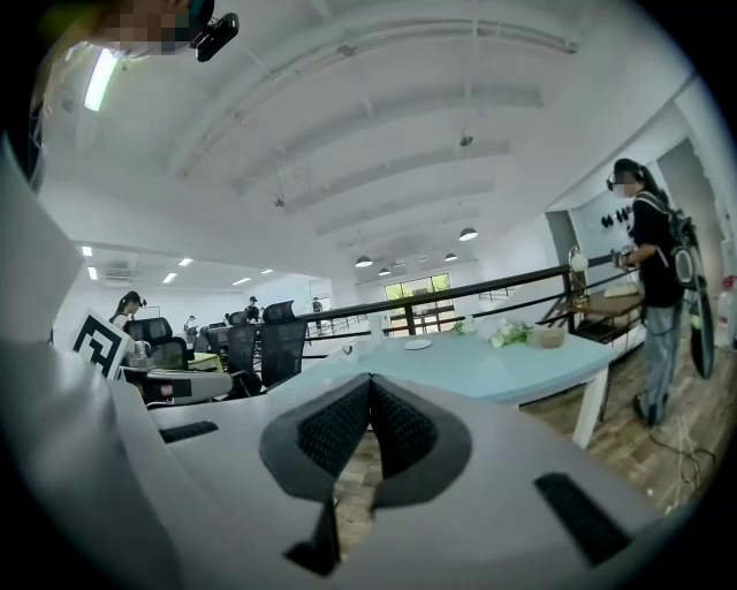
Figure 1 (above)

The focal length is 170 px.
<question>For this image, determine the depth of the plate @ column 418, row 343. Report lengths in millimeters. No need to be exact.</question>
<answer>920 millimetres</answer>
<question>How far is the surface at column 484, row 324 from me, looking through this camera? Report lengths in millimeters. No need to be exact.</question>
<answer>990 millimetres</answer>
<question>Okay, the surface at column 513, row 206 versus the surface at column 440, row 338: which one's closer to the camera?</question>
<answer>The surface at column 440, row 338</answer>
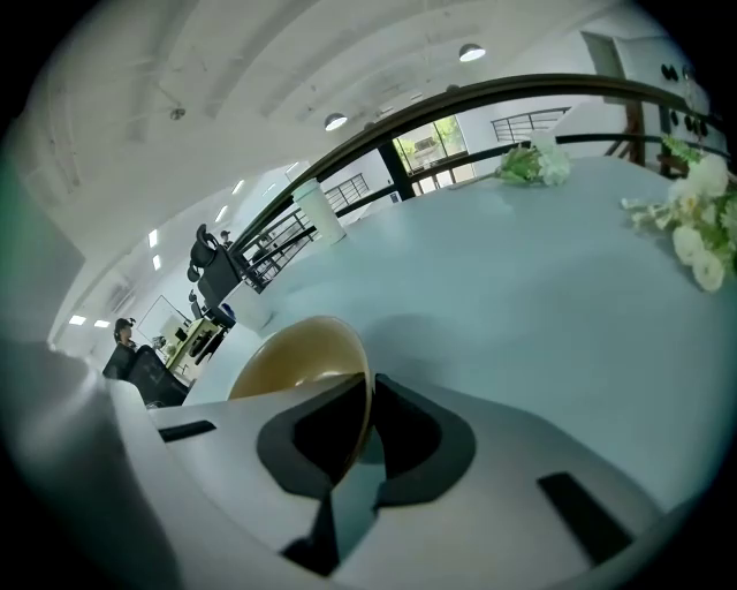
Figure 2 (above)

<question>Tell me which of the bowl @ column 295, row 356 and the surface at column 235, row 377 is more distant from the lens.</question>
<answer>The surface at column 235, row 377</answer>
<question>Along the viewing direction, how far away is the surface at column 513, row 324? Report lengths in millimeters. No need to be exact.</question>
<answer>110 millimetres</answer>
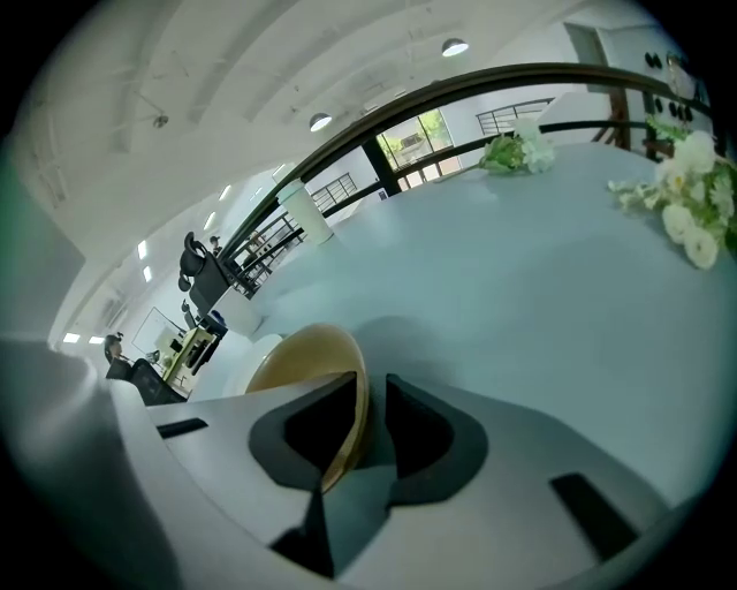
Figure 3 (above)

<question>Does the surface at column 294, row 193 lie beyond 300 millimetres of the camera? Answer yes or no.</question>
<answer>Yes</answer>
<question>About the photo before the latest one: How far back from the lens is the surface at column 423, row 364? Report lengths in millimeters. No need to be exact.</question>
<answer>127 millimetres</answer>
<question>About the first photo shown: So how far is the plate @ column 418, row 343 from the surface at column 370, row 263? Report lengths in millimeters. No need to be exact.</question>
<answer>4234 millimetres</answer>
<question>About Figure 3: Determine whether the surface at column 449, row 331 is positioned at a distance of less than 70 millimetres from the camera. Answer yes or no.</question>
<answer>No</answer>
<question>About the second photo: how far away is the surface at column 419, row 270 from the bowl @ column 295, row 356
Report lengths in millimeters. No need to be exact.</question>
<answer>171 millimetres</answer>
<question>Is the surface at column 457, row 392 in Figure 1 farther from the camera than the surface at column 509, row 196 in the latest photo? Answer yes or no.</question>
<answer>Yes</answer>
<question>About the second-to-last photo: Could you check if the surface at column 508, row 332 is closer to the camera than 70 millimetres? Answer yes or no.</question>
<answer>No</answer>
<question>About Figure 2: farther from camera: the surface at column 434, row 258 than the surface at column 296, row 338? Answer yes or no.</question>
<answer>Yes</answer>
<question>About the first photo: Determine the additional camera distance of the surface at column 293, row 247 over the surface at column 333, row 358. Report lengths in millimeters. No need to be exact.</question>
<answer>3515 millimetres</answer>
